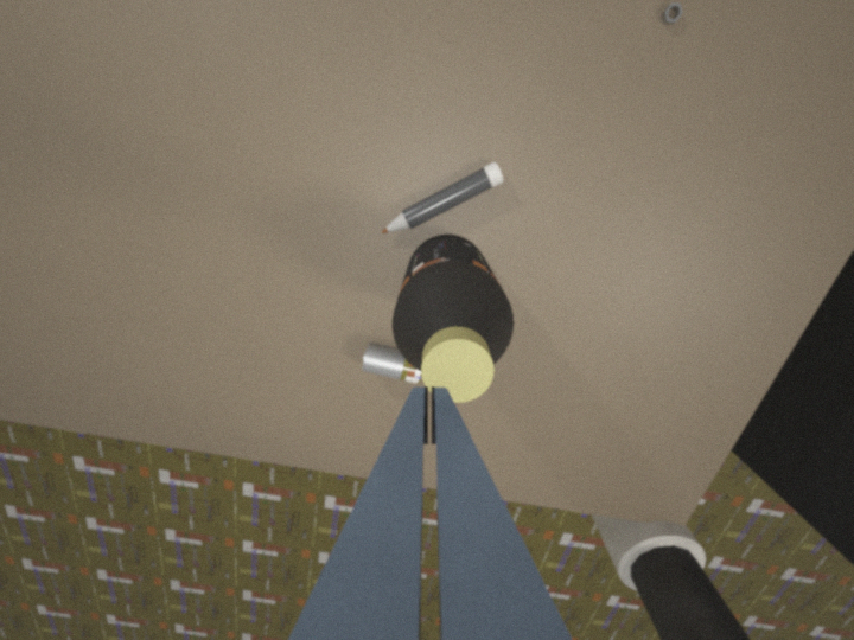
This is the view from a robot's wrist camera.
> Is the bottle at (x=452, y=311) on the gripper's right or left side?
right
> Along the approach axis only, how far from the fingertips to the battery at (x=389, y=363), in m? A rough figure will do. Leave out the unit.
0.15
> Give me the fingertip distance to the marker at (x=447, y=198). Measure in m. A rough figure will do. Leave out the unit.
0.17
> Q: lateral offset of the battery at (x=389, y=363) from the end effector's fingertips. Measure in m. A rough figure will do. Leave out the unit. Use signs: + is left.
0.03
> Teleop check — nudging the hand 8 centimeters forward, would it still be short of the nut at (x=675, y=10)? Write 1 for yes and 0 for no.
1
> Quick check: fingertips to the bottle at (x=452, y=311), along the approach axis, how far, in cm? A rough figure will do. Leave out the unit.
5
